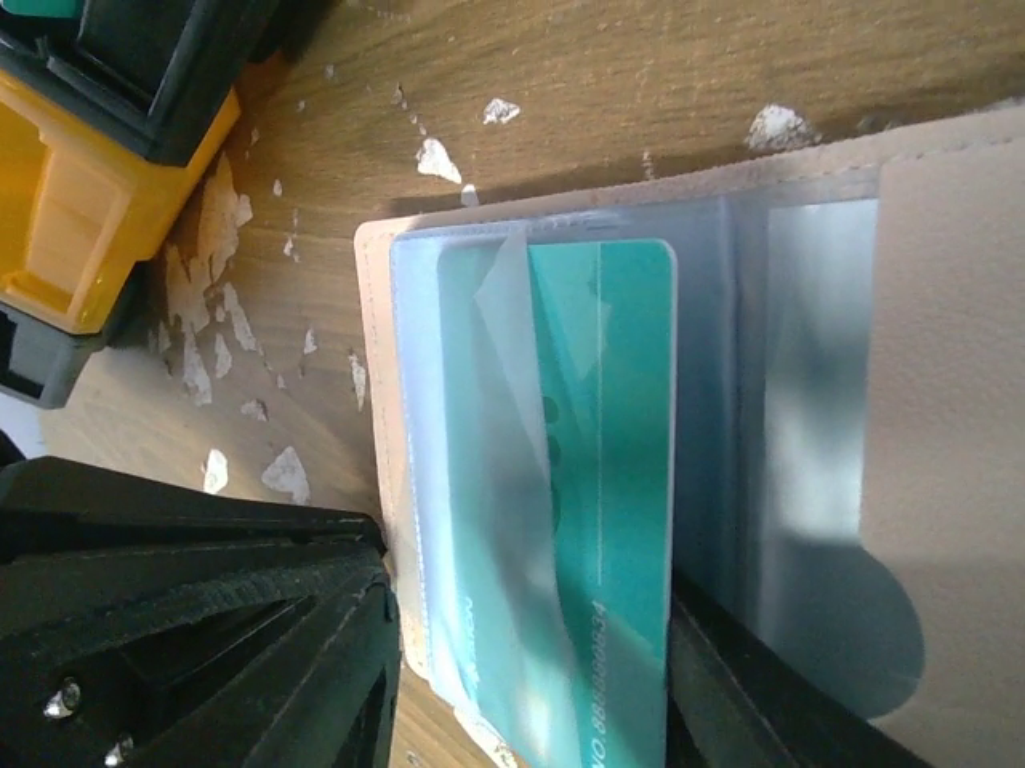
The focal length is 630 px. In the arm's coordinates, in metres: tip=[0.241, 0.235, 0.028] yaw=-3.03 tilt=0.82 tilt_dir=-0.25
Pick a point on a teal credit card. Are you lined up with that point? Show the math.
Teal credit card: pixel (553, 639)
Going straight down, the gripper lands at: (538, 590)
Offset right in the picture ~ 0.003 m
Offset up in the picture ~ -0.007 m
Picture right, in the arm's axes = (cos(yaw), sin(yaw)) = (cos(-3.03), sin(-3.03)) = (-0.994, -0.111)
Picture up, in the arm's axes = (-sin(yaw), cos(yaw)) = (0.111, -0.994)
Move = offset right * picture right + offset up * picture up = 0.003 * (-0.994, -0.111) + (-0.007) * (0.111, -0.994) = (-0.004, 0.007) m
New position = tip + move = (0.241, 0.235) + (-0.004, 0.007) = (0.237, 0.242) m
Length of the move = sqrt((-0.004)**2 + 0.007**2) = 0.008 m
Lined up (within 0.02 m)? 0.008 < 0.02, so yes
